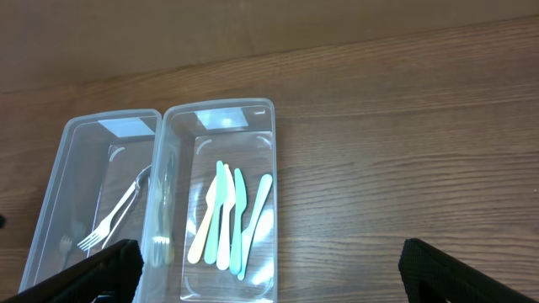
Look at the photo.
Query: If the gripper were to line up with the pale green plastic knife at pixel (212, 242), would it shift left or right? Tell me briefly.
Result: Should be left.
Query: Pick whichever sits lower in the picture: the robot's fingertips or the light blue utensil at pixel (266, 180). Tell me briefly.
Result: In the picture, the robot's fingertips appear lower than the light blue utensil at pixel (266, 180).
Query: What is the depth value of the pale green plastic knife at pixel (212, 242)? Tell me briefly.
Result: That's 17.9 in.
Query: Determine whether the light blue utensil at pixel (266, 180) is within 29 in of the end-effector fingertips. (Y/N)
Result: Y
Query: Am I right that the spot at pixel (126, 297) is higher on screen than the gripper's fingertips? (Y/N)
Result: N.
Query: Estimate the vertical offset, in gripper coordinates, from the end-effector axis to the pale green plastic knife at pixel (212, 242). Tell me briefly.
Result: Go 10.1 in down.
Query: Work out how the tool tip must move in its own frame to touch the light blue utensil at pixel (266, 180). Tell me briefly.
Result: Go 0.1 in left, 6.9 in down and 13.4 in forward.
